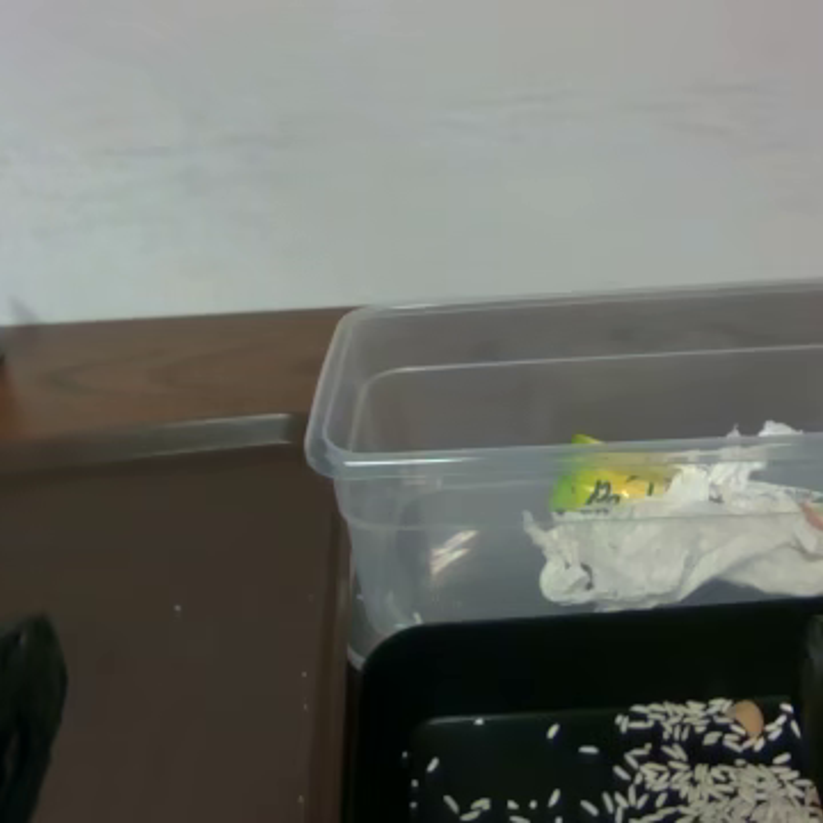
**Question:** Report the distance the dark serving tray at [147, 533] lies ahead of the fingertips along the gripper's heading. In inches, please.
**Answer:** 10 in.

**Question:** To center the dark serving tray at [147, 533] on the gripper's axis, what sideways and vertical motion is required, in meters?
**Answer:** Left: 0.14 m, then down: 0.15 m.

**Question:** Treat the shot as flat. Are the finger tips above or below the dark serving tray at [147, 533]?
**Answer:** Below.

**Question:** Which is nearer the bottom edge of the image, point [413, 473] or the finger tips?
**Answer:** The finger tips.

